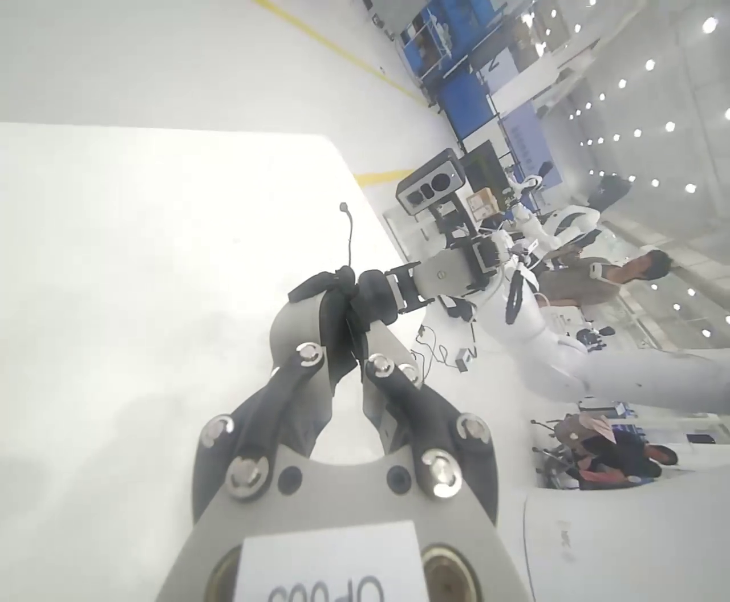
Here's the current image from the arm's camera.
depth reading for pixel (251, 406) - 8 centimeters
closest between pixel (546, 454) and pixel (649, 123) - Pixel (546, 454)
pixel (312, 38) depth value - 237 centimeters
